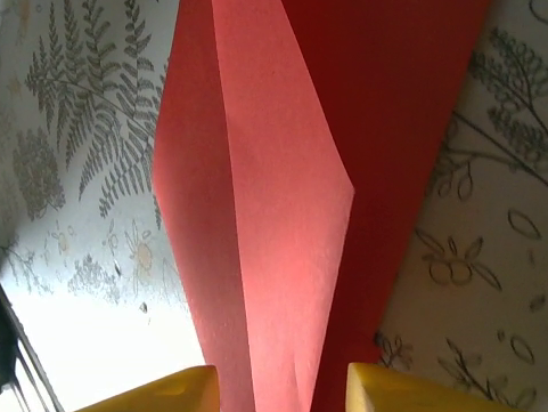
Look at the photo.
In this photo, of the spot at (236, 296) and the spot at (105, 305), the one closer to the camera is the spot at (236, 296).
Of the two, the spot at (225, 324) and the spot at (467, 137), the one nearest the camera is the spot at (467, 137).
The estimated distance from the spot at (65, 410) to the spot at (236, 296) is 8in.
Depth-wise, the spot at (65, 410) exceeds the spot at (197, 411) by 7in.
